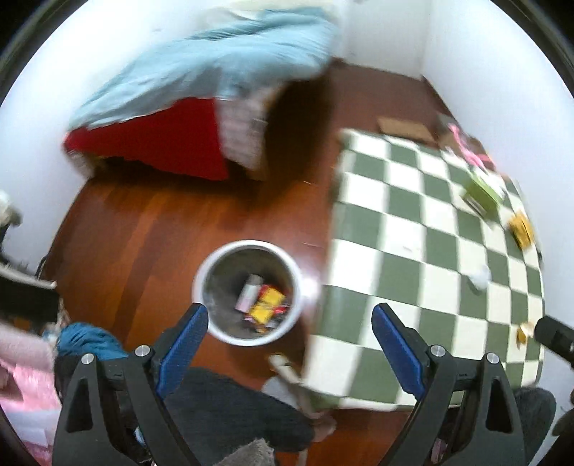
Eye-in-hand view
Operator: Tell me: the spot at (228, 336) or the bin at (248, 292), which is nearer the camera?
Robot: the spot at (228, 336)
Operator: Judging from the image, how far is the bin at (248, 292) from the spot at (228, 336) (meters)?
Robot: around 0.210 meters
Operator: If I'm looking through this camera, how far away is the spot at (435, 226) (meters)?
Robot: around 0.346 meters
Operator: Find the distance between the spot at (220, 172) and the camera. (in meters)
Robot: around 0.877 meters
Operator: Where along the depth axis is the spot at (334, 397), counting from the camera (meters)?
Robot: around 0.239 meters
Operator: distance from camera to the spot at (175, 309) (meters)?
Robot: around 0.749 meters
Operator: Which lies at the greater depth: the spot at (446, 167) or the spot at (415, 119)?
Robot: the spot at (415, 119)
